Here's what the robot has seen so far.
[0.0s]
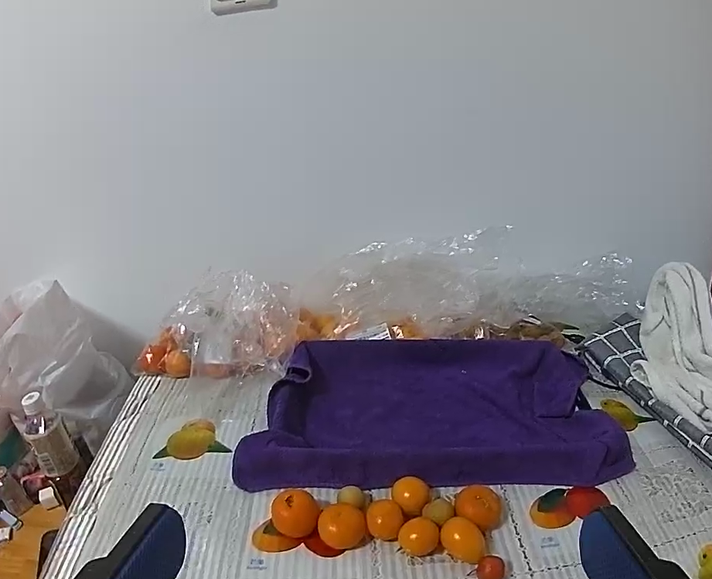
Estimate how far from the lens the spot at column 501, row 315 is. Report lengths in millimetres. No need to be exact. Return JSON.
{"estimate_mm": 601}
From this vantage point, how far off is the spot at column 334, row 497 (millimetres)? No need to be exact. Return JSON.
{"estimate_mm": 398}
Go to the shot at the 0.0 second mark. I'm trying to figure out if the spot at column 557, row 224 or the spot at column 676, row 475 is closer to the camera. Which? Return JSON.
{"estimate": "spot at column 676, row 475"}
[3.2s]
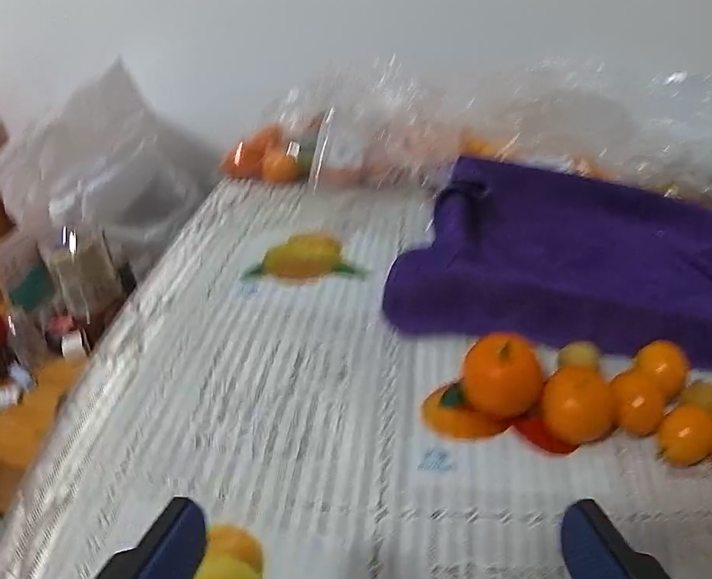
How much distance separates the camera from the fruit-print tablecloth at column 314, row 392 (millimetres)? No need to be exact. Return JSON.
{"estimate_mm": 240}
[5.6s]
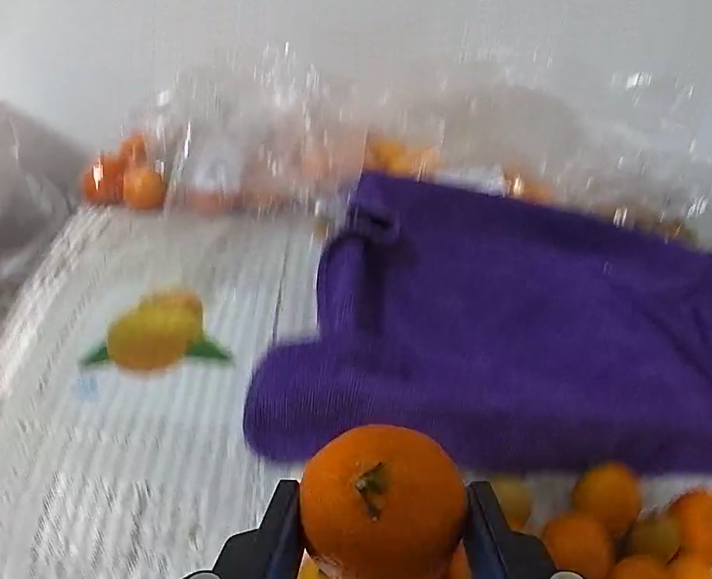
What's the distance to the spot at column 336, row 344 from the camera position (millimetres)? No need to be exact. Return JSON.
{"estimate_mm": 198}
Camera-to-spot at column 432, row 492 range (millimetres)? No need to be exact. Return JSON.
{"estimate_mm": 96}
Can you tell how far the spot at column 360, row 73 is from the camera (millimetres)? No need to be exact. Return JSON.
{"estimate_mm": 407}
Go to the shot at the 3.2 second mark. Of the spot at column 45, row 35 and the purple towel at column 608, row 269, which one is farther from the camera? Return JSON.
{"estimate": "spot at column 45, row 35"}
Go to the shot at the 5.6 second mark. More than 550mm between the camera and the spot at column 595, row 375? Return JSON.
{"estimate": false}
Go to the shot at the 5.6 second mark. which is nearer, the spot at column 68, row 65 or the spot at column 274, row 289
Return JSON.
{"estimate": "spot at column 274, row 289"}
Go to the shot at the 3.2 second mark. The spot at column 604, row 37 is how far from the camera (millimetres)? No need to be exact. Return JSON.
{"estimate_mm": 428}
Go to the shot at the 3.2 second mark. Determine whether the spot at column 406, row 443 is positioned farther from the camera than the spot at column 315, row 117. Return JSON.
{"estimate": false}
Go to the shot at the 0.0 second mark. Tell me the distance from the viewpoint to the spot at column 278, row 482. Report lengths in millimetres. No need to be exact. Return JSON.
{"estimate_mm": 409}
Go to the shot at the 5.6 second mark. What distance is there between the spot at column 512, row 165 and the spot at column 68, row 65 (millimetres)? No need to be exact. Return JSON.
{"estimate_mm": 447}
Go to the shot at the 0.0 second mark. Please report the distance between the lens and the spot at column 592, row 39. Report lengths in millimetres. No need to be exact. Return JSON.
{"estimate_mm": 562}
